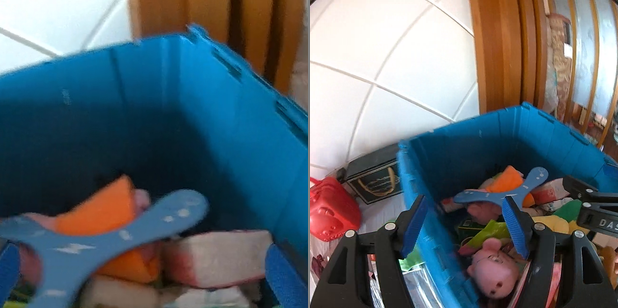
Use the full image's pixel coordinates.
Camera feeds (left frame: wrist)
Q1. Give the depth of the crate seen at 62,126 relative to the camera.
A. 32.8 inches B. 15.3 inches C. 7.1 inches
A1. B. 15.3 inches

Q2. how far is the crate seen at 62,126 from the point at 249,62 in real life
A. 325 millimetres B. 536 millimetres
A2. B. 536 millimetres

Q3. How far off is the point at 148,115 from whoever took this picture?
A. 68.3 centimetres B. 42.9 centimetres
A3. B. 42.9 centimetres

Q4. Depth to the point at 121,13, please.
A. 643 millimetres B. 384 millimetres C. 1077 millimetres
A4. A. 643 millimetres

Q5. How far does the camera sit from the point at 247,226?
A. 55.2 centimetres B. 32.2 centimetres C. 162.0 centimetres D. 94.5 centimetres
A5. B. 32.2 centimetres

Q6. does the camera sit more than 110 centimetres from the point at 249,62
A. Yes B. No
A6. B. No

